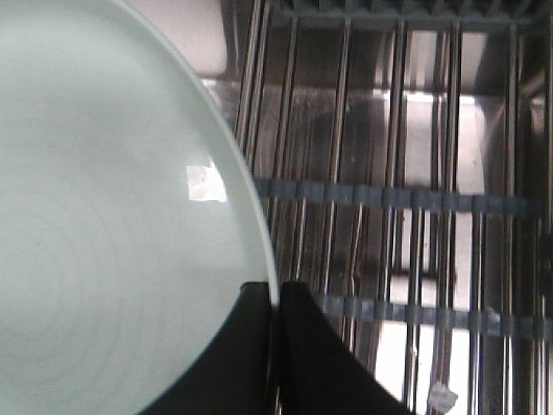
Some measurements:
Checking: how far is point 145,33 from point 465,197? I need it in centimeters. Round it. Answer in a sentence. As the crow flies, point 145,33 to point 465,197 is 24 centimeters.
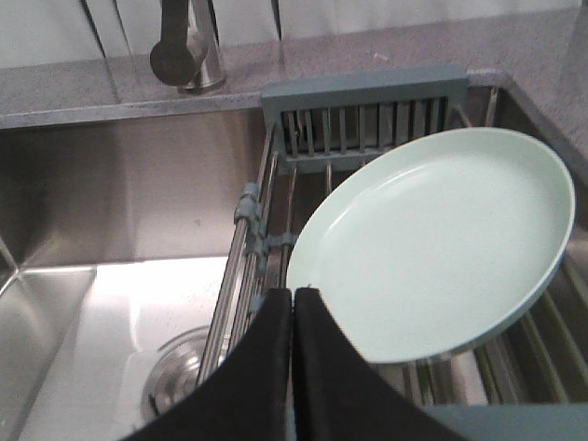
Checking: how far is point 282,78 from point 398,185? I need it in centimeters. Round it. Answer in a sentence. As the crow flies, point 282,78 to point 398,185 is 20 centimeters.
